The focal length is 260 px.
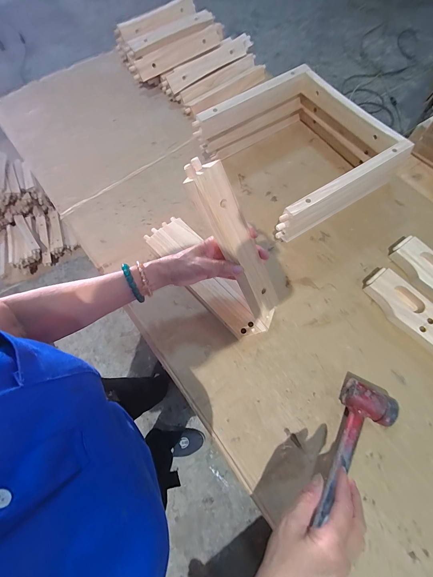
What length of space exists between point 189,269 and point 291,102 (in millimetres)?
502

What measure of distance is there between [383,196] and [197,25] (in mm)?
670

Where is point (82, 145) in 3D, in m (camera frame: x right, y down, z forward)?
(-0.324, -0.347, 0.635)

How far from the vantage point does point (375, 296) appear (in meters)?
0.48

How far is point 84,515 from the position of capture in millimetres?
173

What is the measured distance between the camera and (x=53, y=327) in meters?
0.35

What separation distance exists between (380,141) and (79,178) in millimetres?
635

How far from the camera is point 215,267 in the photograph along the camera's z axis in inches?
14.49

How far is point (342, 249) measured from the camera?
538 mm

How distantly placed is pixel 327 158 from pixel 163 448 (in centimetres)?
106.7

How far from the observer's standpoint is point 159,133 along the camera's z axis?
25.70 inches

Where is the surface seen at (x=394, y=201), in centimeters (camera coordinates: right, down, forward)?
(39.2, -19.2, 57.8)

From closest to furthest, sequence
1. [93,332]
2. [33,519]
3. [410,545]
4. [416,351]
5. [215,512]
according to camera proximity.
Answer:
[33,519]
[410,545]
[416,351]
[215,512]
[93,332]

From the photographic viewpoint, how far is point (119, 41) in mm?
718

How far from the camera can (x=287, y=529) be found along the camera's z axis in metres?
0.28

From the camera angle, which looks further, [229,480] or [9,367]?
[229,480]

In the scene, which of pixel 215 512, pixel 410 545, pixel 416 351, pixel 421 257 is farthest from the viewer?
pixel 215 512

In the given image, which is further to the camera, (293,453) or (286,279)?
(286,279)

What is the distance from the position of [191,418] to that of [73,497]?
40.17 inches

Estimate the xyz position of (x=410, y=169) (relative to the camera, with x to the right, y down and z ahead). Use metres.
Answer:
(0.484, -0.298, 0.655)

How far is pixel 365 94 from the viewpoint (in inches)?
71.13

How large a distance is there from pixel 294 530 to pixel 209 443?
90.4 centimetres
